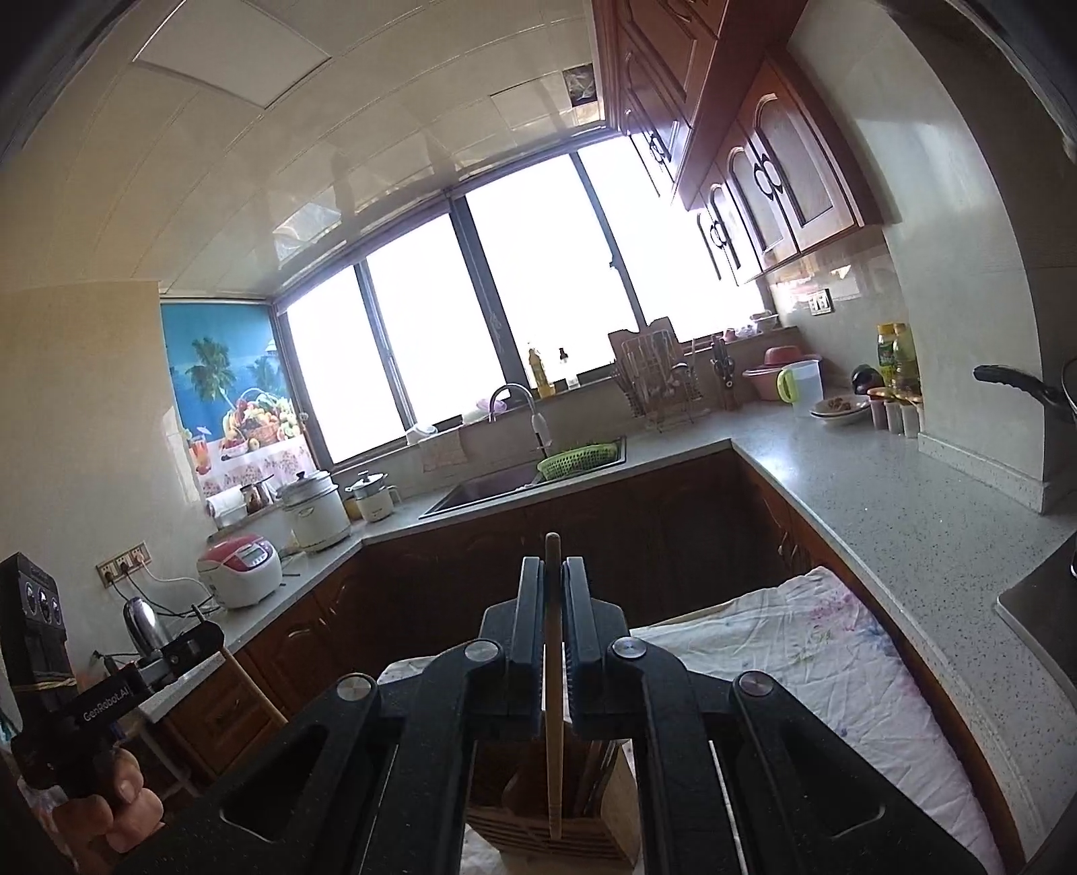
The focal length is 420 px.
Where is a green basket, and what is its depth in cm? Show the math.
Location: (570, 463)
Opposite edges: (539, 472), (618, 449)
Size in the image = √((618 - 539)² + (472 - 449)²) = 82 px
Physical size ≈ 29.9 cm
Distance from the camera = focal length · physical size / size in the image = 420 · 29.9 / 82 = 153.1 cm
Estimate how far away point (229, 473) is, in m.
1.601
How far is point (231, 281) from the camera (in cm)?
164.4
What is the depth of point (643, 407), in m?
1.624
